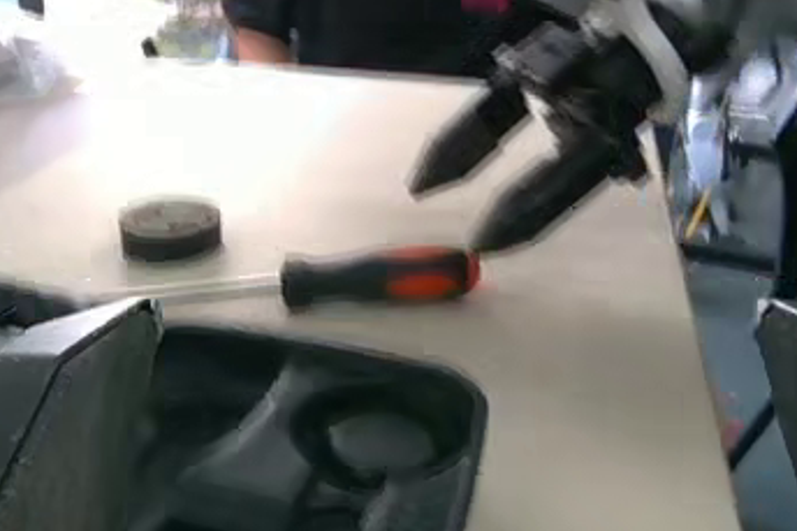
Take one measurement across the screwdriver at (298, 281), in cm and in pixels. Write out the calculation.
Actual span: about 16.3 cm
Opposite edges: (126, 290), (477, 272)
Apparent span = sqrt((477 - 126)^2 + (290 - 272)^2) = 351 px
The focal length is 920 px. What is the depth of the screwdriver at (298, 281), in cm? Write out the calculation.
Distance from the camera = focal length * actual span / apparent span = 920 * 16.3 / 351 = 42.7 cm
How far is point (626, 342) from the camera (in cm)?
38.7
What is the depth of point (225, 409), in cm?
31.9
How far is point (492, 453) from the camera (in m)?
0.32
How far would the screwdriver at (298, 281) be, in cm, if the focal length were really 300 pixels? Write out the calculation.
Distance from the camera = focal length * actual span / apparent span = 300 * 16.3 / 351 = 13.9 cm
